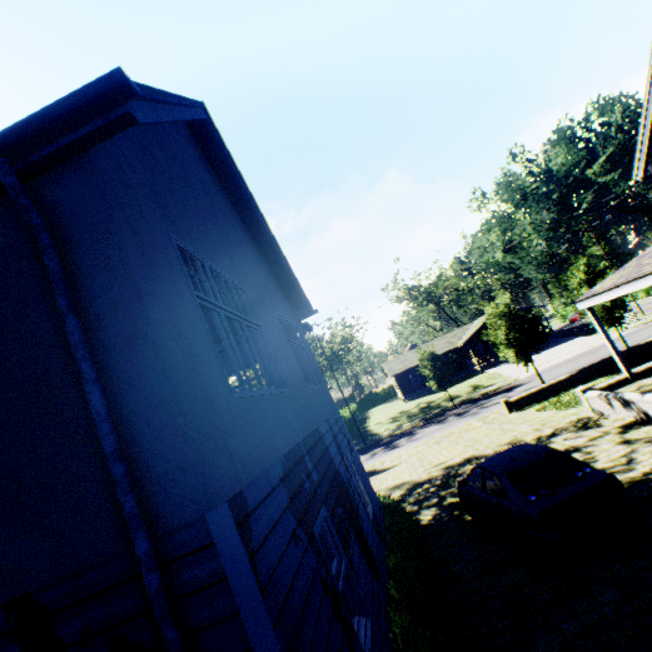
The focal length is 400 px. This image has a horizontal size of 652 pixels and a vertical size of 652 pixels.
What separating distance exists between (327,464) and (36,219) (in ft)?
19.4

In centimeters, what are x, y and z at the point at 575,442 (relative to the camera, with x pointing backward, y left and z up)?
(-1328, -796, -372)

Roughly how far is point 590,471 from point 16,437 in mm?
9073

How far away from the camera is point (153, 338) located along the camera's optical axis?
3174mm

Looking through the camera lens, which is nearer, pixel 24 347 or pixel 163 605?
pixel 163 605

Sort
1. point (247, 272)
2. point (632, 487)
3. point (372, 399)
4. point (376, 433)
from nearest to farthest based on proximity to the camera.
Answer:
point (247, 272) → point (632, 487) → point (376, 433) → point (372, 399)

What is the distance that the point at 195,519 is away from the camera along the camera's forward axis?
9.66 ft

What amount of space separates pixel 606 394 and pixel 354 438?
3440 centimetres

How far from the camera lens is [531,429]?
55.0 feet

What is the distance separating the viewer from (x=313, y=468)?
20.5 ft

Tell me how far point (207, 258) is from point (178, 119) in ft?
6.32

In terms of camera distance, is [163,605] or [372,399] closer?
[163,605]

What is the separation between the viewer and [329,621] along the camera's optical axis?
4.06m

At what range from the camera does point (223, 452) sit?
11.2 feet

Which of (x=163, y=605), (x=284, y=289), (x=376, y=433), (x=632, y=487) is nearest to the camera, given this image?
(x=163, y=605)

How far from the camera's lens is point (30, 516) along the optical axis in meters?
3.09

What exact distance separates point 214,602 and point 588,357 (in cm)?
3791

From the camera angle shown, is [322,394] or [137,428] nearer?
[137,428]

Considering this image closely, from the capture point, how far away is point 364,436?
149 ft

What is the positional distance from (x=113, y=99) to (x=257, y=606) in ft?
13.1

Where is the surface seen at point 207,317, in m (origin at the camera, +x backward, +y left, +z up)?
(-12.78, 3.87, 0.29)

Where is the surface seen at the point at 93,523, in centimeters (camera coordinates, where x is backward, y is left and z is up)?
(-303, 179, -151)

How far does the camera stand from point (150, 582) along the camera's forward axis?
2789mm
